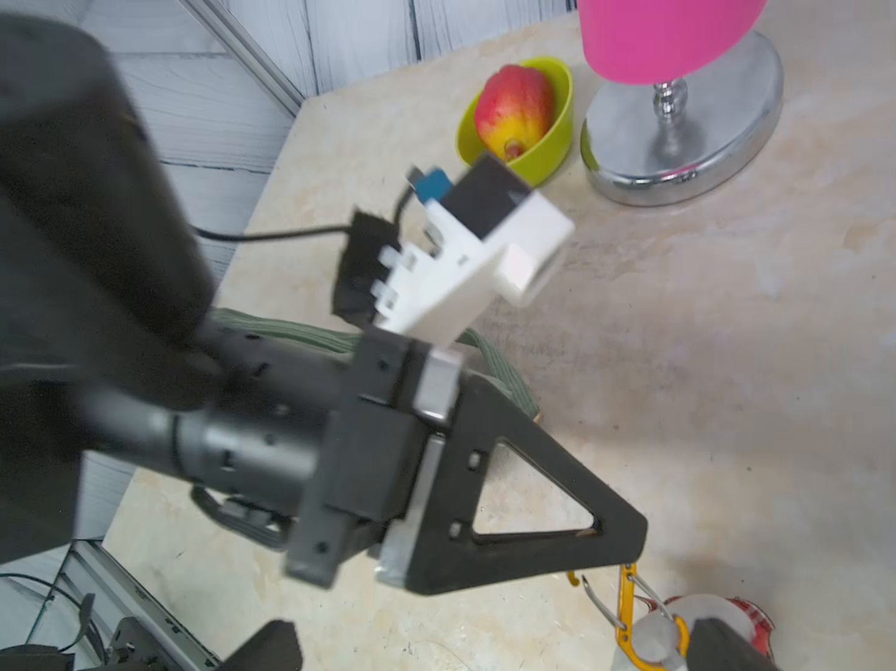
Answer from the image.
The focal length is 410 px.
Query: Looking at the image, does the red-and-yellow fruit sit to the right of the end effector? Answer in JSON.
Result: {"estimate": true}
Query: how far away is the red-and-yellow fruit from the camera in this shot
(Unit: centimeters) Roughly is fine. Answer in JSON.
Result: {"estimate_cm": 33}
